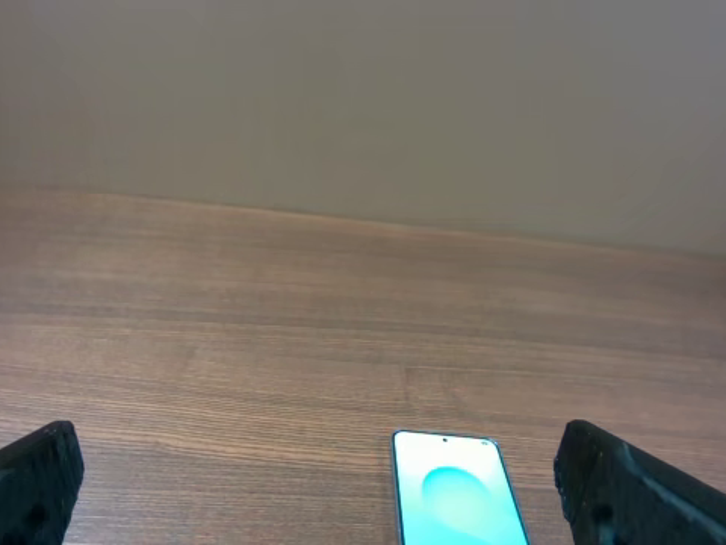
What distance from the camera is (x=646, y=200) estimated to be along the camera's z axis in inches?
25.39

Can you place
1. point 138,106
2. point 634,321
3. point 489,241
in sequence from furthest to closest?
point 489,241 → point 138,106 → point 634,321

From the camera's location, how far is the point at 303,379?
359 millimetres

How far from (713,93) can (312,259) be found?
48.9 cm

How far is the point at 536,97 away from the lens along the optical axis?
570 mm

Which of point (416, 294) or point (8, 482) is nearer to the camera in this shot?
point (8, 482)

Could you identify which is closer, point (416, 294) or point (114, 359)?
point (114, 359)

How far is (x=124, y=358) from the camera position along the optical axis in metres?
0.347

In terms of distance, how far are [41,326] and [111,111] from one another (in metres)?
0.296

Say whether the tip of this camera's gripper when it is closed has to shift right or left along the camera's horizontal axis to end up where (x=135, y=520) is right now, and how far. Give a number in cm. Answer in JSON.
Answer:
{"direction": "left", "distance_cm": 11.0}

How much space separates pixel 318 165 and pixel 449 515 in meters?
0.428

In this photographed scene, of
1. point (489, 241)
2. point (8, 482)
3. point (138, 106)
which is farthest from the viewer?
point (489, 241)

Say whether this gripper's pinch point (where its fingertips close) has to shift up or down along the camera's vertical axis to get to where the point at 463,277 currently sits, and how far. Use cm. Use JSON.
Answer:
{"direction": "up", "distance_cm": 2.8}

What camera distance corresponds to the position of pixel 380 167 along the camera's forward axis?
601mm

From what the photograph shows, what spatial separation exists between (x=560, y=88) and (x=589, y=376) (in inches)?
13.00

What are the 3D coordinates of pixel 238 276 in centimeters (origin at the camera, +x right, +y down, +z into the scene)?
(-12.2, 0.4, 46.9)

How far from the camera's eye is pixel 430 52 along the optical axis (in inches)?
21.21

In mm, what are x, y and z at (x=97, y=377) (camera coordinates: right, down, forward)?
(-185, 73, 327)

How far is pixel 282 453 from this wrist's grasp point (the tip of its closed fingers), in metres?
0.223

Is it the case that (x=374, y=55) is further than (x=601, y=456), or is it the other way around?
(x=374, y=55)

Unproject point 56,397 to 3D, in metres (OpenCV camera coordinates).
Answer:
(-0.201, 0.082, 0.305)

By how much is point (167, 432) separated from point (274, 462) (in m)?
0.071

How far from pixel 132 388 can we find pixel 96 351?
0.169ft

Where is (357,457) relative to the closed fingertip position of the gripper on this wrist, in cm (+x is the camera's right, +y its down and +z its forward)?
(0.5, 8.1, 21.1)

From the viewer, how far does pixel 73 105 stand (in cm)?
53.8

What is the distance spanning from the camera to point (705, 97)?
1.914 ft

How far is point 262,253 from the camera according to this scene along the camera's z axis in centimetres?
51.6
